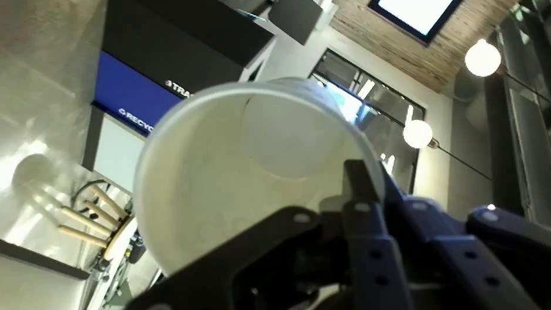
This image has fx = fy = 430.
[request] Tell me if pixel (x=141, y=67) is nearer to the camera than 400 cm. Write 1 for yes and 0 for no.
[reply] 1
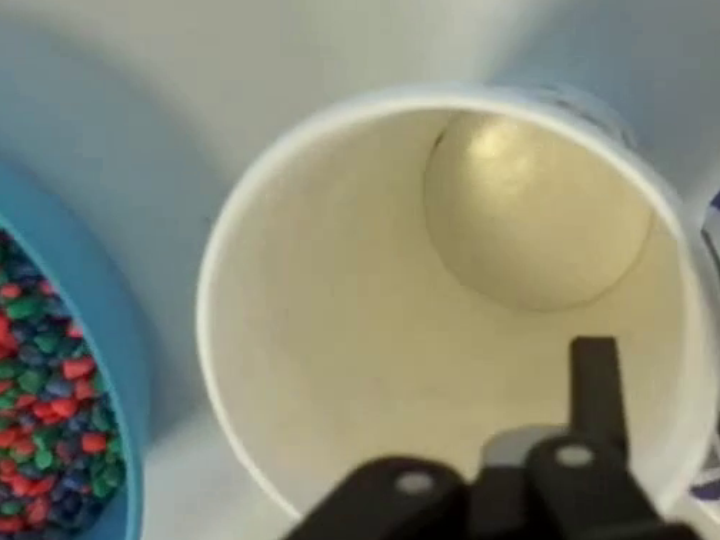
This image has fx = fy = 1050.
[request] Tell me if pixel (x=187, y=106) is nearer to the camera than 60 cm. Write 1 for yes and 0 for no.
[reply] 1
